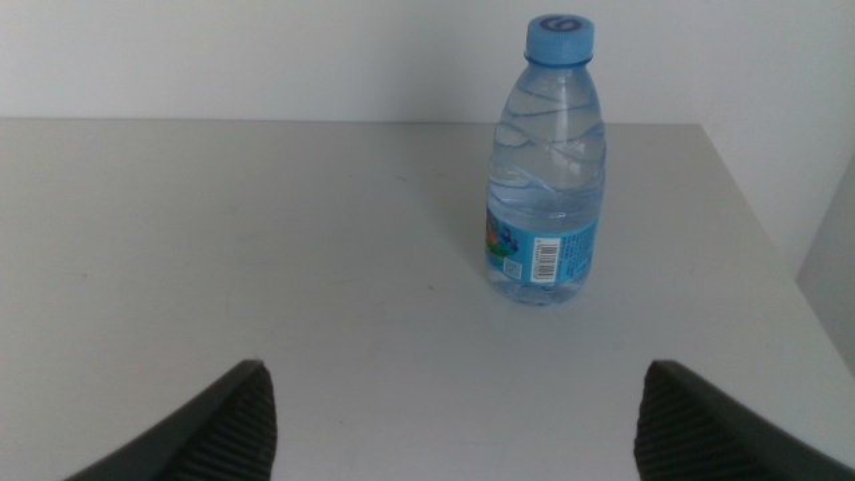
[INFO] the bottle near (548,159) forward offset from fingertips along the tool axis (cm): 19.7
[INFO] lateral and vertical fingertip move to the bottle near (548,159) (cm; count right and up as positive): +5.3, +0.4
